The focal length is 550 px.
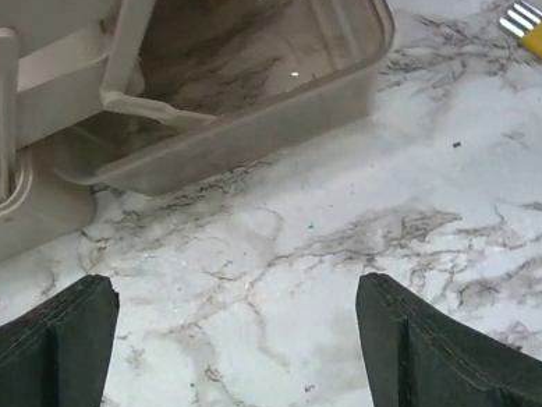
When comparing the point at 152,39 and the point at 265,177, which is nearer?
the point at 265,177

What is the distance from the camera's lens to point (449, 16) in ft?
1.34

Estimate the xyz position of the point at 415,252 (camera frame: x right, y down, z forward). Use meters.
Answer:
(0.098, 0.034, 0.373)

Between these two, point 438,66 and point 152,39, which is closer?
point 438,66

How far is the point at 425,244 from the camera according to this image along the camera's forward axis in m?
0.37

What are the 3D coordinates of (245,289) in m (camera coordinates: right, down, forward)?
(-0.018, 0.062, 0.394)

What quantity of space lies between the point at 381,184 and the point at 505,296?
110 millimetres

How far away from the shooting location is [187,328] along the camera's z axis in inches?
15.60

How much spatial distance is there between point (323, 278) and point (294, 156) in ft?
0.30

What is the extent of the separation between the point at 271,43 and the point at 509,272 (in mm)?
244

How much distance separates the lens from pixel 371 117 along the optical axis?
0.40 m

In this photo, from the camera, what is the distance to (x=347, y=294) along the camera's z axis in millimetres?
377

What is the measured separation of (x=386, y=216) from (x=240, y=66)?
0.17 m

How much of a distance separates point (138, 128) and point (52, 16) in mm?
216

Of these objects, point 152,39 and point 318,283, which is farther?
point 152,39

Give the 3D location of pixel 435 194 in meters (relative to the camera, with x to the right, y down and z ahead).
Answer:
(0.113, -0.006, 0.379)

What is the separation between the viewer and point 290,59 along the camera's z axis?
42.9cm

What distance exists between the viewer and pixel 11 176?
1.065 ft

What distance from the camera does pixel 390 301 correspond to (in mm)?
121

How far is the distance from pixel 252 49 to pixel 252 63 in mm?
12

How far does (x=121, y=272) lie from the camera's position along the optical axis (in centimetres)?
41.9

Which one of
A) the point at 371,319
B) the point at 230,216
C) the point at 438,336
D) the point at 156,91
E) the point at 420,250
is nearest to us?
the point at 438,336

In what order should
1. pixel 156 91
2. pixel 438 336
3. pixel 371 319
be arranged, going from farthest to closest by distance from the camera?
pixel 156 91 → pixel 371 319 → pixel 438 336
